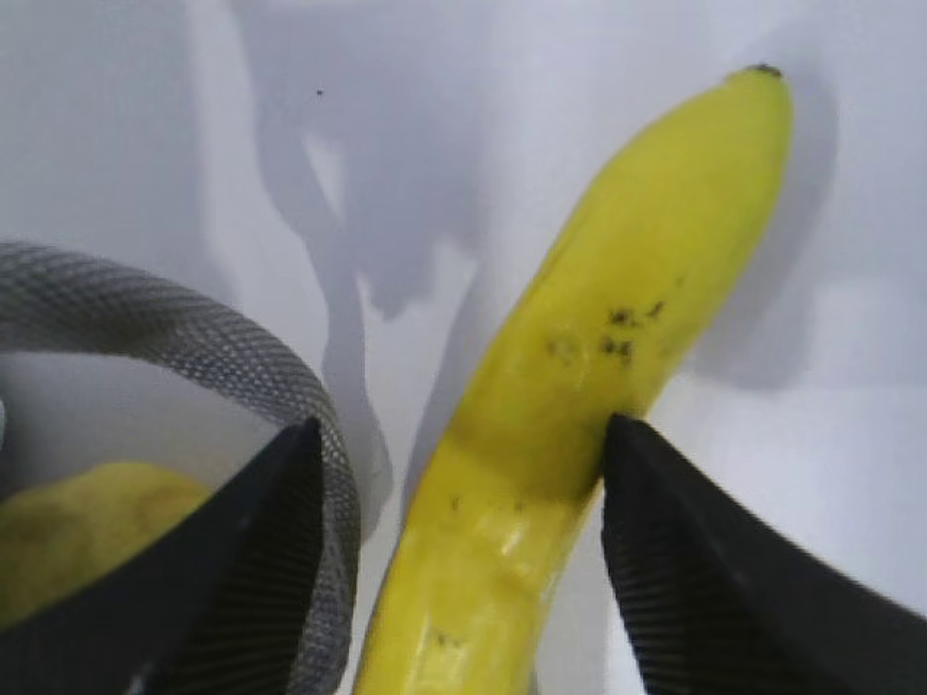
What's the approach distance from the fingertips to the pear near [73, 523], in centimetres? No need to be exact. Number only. 2
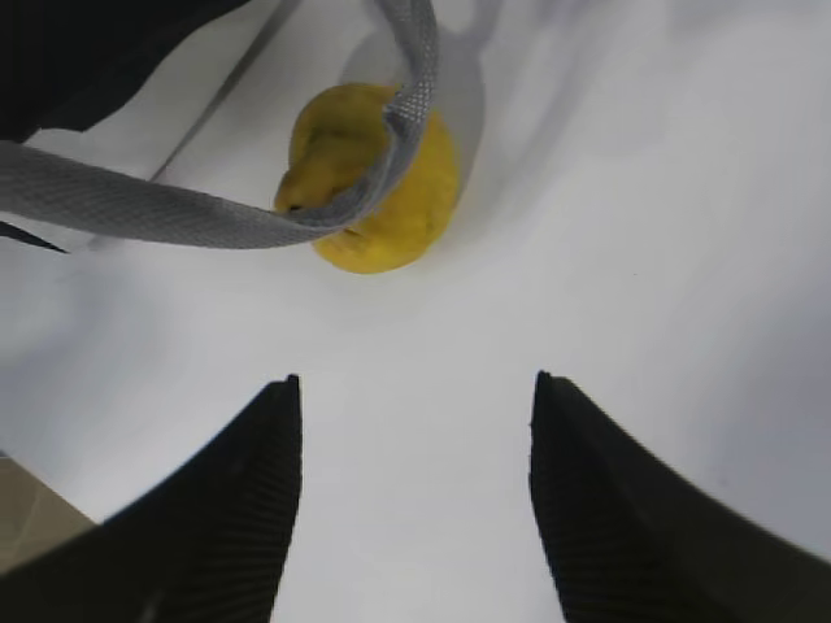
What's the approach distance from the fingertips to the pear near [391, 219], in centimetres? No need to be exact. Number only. 13
